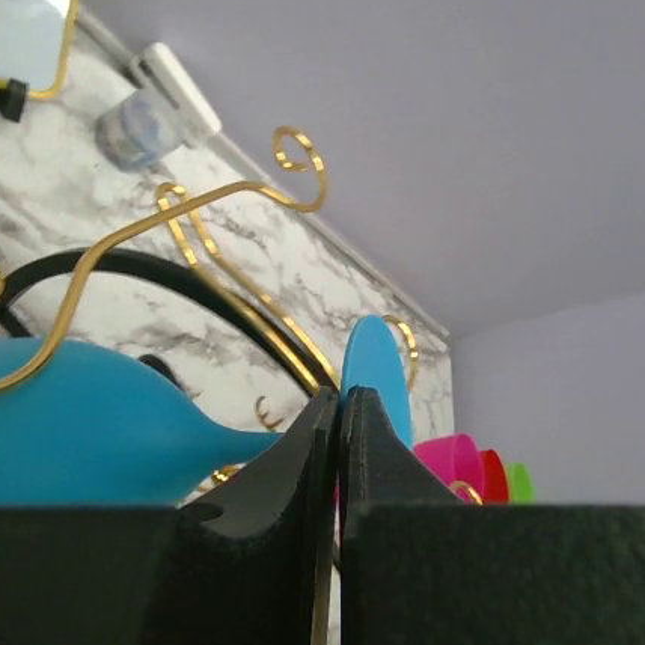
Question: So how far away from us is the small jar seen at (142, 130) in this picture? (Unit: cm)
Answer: 52.5 cm

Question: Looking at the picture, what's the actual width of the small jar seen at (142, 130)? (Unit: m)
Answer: 0.075 m

